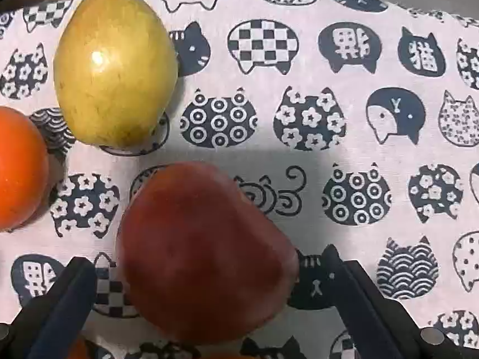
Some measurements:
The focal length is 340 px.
Approaching the apple to sweep it over to the pear: come at it from the right or left, in camera terms? Right.
Sweeping across the picture rightward, which of the pear or the apple gets touched first? The pear.
